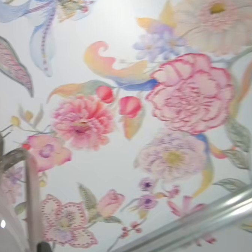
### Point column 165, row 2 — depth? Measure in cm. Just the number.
50.5

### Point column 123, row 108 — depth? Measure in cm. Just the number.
55.4

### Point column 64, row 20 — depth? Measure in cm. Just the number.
46.2

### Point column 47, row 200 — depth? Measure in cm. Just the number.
58.7

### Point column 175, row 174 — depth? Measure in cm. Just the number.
63.3

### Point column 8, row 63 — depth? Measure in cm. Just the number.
45.8

